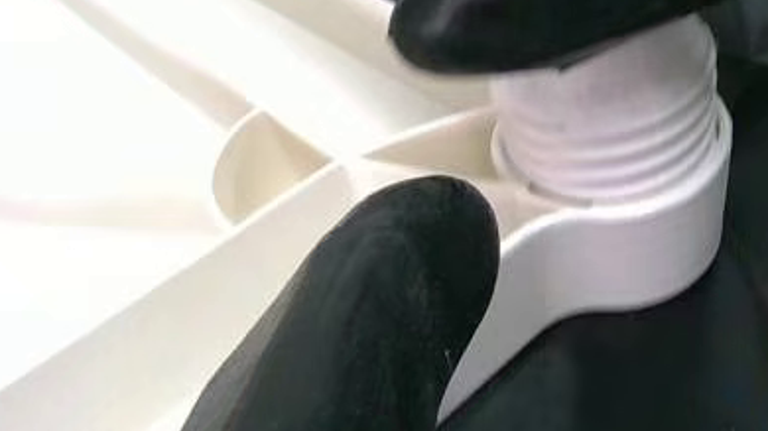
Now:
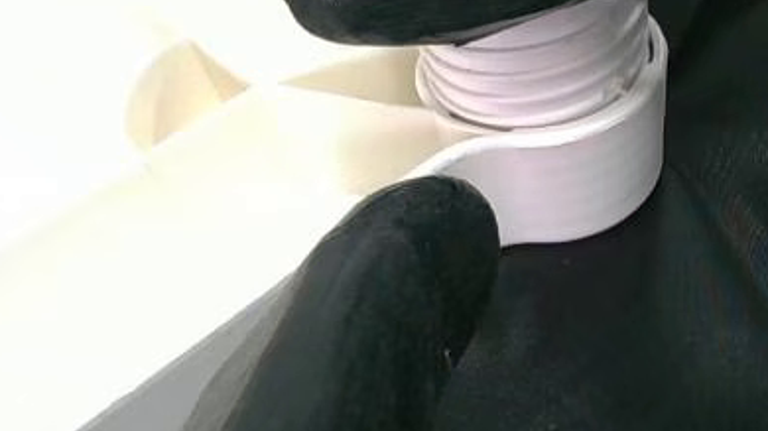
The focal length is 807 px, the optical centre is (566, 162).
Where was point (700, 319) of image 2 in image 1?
[743, 401]
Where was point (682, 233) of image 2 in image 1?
[725, 312]
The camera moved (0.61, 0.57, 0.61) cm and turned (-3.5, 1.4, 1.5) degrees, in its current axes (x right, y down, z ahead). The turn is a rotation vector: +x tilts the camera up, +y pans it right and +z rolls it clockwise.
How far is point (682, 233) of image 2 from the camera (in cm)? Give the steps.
Same point in image 1: (725, 312)
Lens distortion: small
Corrected for the turn = (725, 312) rotated by (3.5, -1.4, -1.5) degrees = (706, 257)
Disparity in x = 706 − 682 = 24 px
Pixels from centre = 706 − 566 = 140 px
Depth = (focal length × move right − pixels from centre × move ahead) ÷ disparity = (807 × 0.61 − 140 × 0.61) ÷ 24 = (492.27 − 85.4) ÷ 24 = 406.87 ÷ 24 = 17.0 cm
